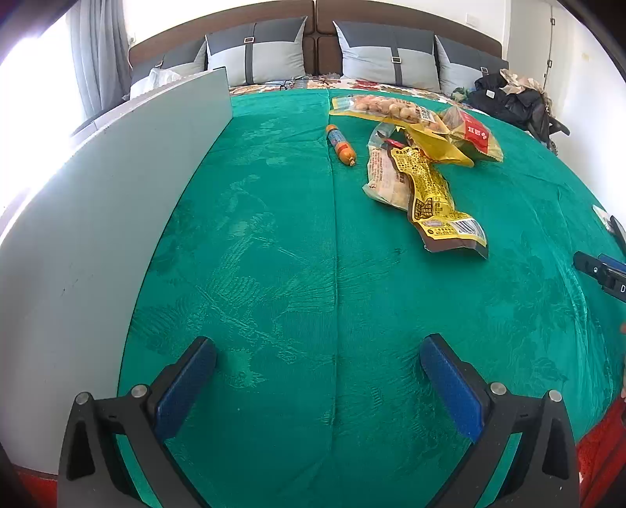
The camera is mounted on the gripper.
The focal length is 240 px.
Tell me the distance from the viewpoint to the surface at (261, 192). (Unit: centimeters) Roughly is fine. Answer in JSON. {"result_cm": 19}
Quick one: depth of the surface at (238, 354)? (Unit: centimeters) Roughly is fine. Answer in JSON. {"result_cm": 11}
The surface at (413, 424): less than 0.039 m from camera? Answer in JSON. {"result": false}
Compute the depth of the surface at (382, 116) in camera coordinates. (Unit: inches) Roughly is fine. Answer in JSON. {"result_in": 9}
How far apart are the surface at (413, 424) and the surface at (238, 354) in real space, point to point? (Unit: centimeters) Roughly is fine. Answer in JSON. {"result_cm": 9}
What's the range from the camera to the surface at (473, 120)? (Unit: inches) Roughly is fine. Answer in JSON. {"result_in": 8}
